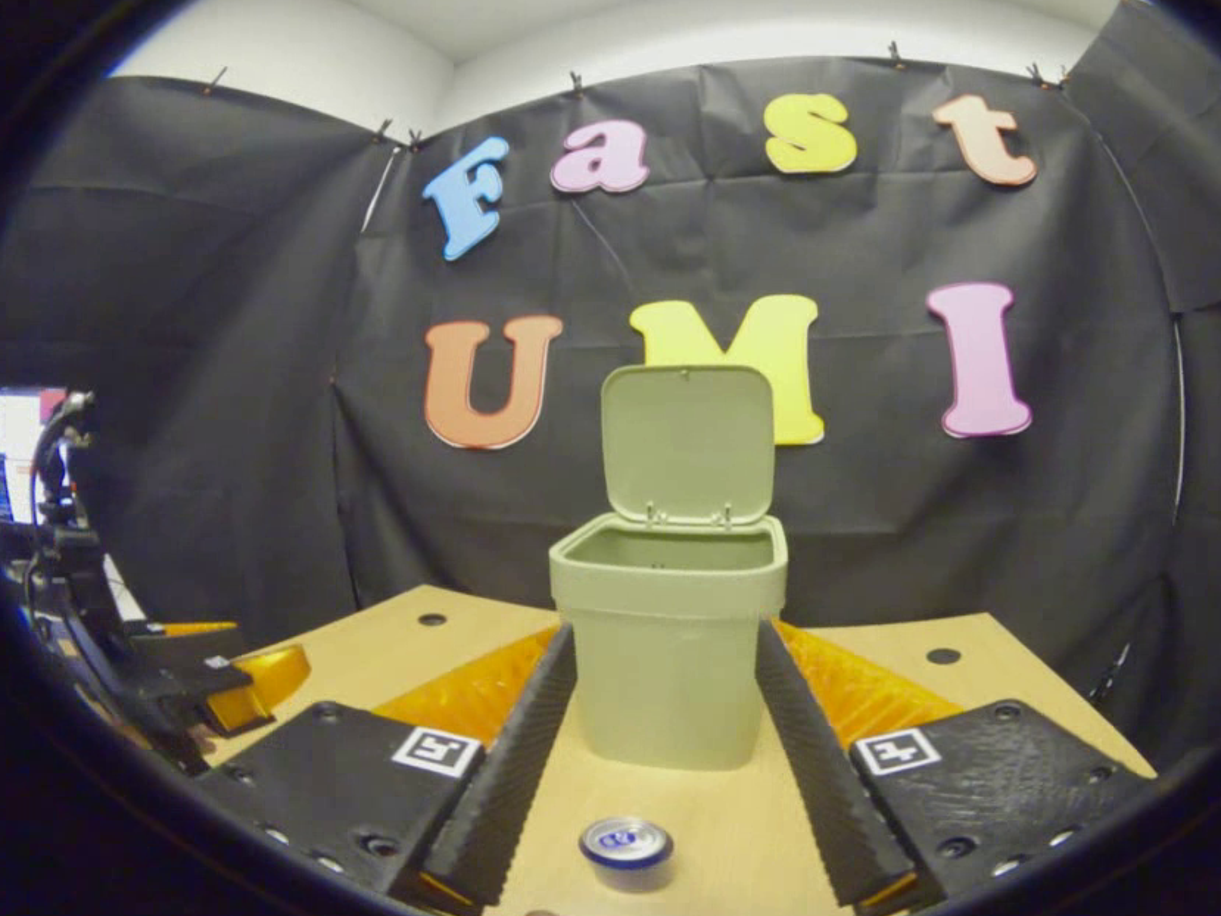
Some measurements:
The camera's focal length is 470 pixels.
14 in of clearance, enough for the lid at column 688, row 439? True or false?

true

